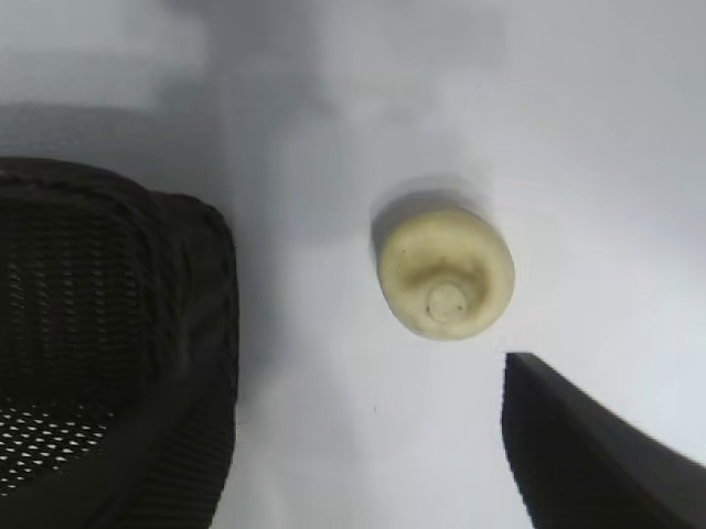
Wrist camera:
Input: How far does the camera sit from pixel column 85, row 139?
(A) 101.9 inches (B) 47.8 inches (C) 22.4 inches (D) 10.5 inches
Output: (D) 10.5 inches
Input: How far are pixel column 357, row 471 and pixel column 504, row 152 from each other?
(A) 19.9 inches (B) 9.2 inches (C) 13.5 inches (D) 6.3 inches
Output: (D) 6.3 inches
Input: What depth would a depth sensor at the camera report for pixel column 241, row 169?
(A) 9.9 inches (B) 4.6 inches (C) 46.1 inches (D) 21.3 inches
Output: (A) 9.9 inches
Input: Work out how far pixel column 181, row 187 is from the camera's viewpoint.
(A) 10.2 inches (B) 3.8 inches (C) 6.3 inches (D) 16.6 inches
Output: (A) 10.2 inches
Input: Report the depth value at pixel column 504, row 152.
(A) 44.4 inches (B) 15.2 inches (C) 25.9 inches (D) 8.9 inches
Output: (D) 8.9 inches
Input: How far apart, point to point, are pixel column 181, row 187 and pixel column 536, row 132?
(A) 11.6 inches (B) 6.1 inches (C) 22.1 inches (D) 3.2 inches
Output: (B) 6.1 inches
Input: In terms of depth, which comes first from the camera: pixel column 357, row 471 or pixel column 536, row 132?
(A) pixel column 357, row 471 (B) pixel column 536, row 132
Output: (B) pixel column 536, row 132
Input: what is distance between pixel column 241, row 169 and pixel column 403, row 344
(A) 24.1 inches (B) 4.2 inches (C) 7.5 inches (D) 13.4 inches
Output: (B) 4.2 inches
